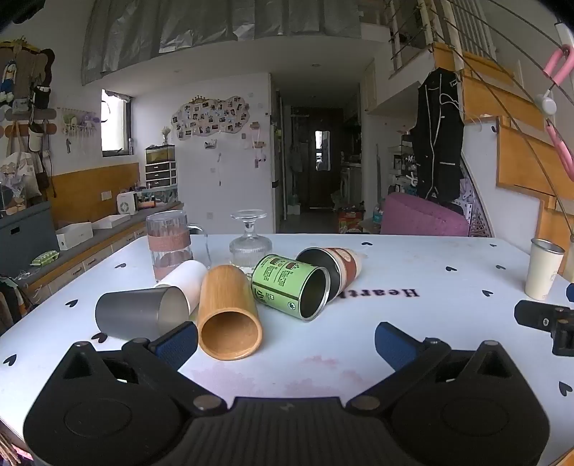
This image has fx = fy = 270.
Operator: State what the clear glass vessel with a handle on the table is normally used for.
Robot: Holding drinks
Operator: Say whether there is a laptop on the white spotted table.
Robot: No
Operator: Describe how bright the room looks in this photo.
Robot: Bright and well lit
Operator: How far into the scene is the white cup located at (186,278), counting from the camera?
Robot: 13.0 in
